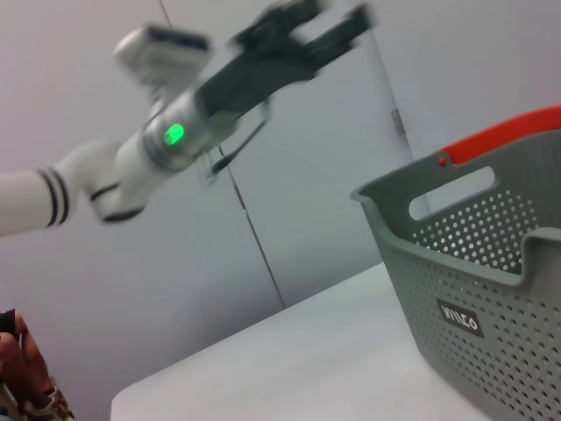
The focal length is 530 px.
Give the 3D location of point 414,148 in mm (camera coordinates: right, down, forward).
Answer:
(219, -110, 909)

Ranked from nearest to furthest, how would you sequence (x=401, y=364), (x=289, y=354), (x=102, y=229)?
1. (x=401, y=364)
2. (x=289, y=354)
3. (x=102, y=229)

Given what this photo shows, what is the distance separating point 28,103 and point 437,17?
24.06 inches

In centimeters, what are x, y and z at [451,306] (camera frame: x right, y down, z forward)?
(13.4, 7.6, 43.1)

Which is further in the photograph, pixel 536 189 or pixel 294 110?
pixel 294 110

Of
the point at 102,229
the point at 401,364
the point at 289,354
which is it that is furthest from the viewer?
the point at 102,229

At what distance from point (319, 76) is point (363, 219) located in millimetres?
260

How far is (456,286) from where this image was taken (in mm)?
406

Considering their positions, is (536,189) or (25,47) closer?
(536,189)

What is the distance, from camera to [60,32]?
800 mm

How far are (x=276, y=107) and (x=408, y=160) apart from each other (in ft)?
0.821

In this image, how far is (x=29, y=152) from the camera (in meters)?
0.829

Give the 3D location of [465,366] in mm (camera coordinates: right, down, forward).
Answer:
(153, 132, 460)

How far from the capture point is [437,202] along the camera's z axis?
93.2cm

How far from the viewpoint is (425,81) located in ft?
2.648

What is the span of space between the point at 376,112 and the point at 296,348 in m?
0.424

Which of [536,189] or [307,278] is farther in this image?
[307,278]

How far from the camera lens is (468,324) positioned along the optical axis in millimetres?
418

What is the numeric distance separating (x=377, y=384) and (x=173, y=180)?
0.476 meters

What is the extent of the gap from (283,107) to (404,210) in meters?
0.363

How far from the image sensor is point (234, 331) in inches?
37.14

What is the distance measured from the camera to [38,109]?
2.685ft

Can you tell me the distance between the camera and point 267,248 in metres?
0.929
